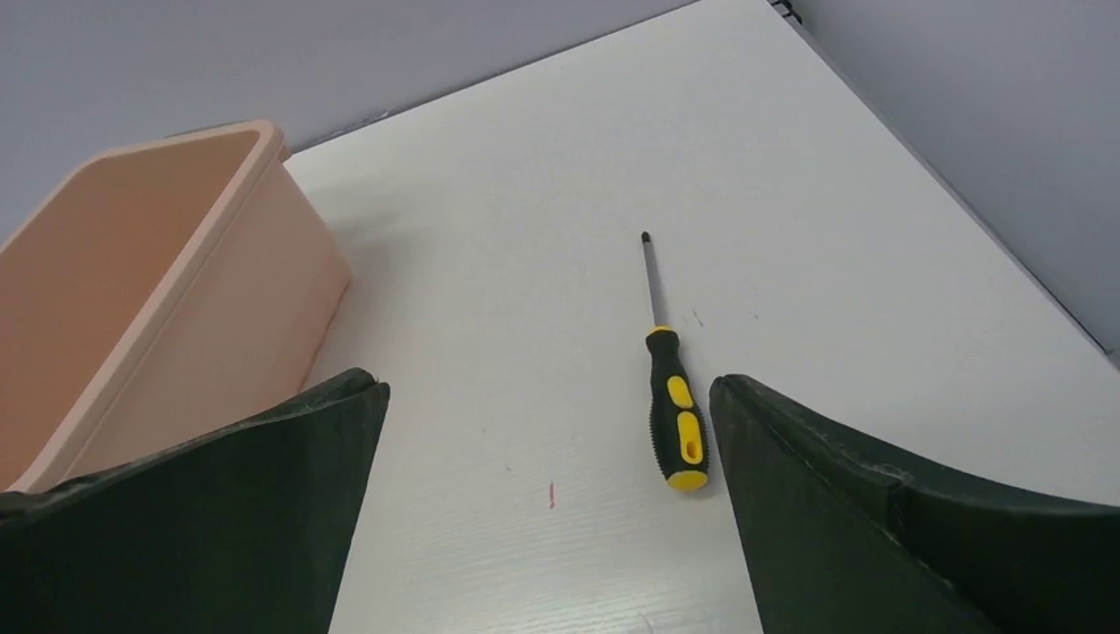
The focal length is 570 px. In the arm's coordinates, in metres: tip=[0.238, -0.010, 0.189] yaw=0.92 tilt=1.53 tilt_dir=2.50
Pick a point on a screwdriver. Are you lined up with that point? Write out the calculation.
Screwdriver: at (665, 362)
Spot straight below the gripper: (659, 563)
Offset right in the picture: about 0.018 m
Offset up in the picture: about 0.107 m
Picture right, in the arm's axes = (cos(yaw), sin(yaw)) = (cos(0.92), sin(0.92)) = (0.606, 0.796)
Picture up, in the arm's axes = (-sin(yaw), cos(yaw)) = (-0.796, 0.606)
Move = offset right * picture right + offset up * picture up = 0.018 * (0.606, 0.796) + 0.107 * (-0.796, 0.606) = (-0.074, 0.079) m
Goal = tip + move = (0.238, -0.010) + (-0.074, 0.079) = (0.164, 0.069) m
Distance to move = sqrt((-0.074)^2 + 0.079^2) = 0.108 m
Lined up (within 0.02 m)? 0.108 >= 0.02, so no
